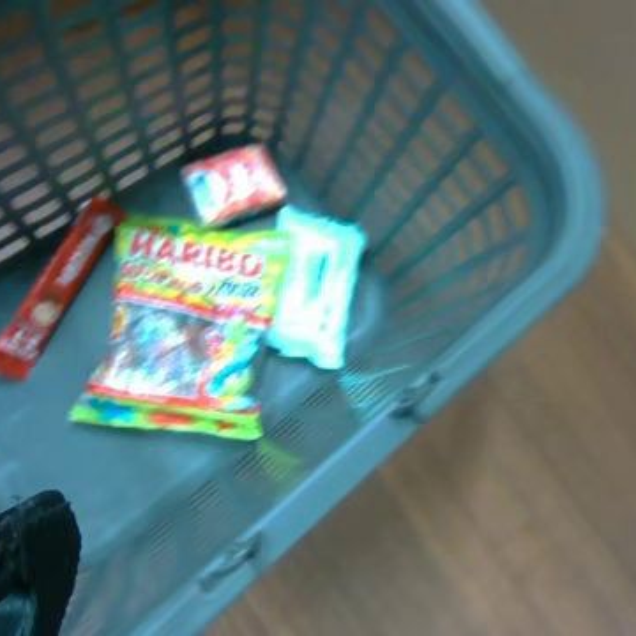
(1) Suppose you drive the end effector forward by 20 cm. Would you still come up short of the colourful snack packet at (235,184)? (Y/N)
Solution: Y
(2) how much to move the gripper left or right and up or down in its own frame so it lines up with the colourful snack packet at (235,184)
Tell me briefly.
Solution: Shift 12.1 cm left and 4.0 cm down.
